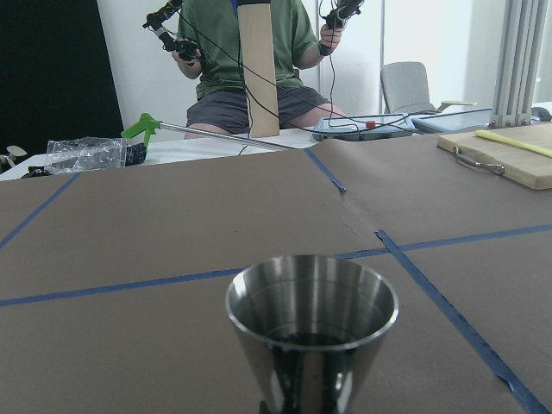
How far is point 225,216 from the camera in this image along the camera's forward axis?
478mm

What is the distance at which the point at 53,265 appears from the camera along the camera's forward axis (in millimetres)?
398

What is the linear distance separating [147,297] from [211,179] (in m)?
0.301

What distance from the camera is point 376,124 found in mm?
1186

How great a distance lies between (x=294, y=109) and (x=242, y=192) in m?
1.113

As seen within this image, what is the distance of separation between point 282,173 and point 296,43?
1.270 metres

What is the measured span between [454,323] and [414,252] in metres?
0.100

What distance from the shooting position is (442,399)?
0.218 m

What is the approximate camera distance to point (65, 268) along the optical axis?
0.388 meters

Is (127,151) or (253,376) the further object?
(127,151)

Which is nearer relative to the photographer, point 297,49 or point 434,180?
point 434,180

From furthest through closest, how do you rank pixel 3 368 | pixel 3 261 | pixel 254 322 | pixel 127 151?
pixel 127 151, pixel 3 261, pixel 3 368, pixel 254 322

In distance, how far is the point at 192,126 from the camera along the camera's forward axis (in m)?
1.471

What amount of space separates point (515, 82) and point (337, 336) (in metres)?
0.726

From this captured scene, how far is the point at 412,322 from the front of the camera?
0.913 feet

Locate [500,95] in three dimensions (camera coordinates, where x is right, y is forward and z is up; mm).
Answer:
(411, 733, 209)

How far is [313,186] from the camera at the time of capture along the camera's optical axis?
0.546 m

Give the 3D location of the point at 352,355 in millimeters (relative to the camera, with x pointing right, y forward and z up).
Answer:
(28, 147, -54)

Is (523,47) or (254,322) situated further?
(523,47)

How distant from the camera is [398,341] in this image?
262 millimetres

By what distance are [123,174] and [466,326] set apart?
0.575m

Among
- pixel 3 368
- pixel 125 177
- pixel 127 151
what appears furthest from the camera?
pixel 127 151

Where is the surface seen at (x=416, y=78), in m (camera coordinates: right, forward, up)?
(0.815, 2.339, 0.766)
